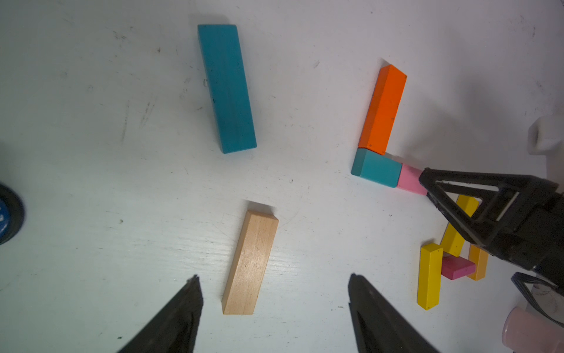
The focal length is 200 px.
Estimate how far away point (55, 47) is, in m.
0.126
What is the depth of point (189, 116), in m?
0.159
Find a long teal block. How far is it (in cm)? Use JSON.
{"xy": [220, 47], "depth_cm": 14.9}
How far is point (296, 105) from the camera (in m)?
0.190
